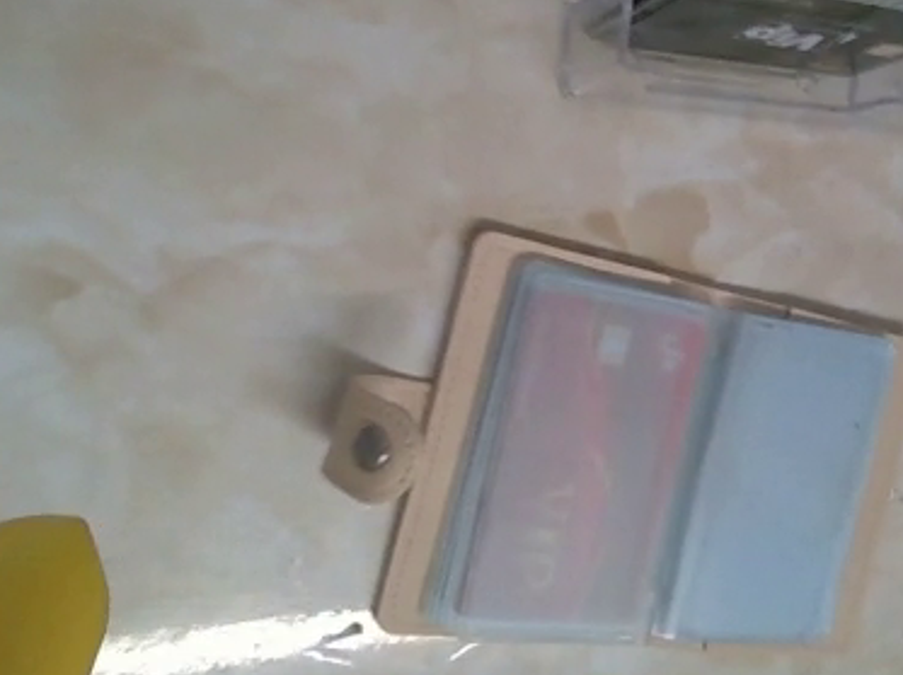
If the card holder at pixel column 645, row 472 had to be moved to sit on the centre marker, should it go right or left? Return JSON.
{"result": "left"}
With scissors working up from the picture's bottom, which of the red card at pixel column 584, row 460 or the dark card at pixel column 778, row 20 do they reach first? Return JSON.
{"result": "the red card"}
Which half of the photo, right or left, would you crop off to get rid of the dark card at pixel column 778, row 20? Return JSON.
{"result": "right"}
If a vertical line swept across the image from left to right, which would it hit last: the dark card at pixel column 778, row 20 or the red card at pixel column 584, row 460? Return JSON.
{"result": "the dark card"}
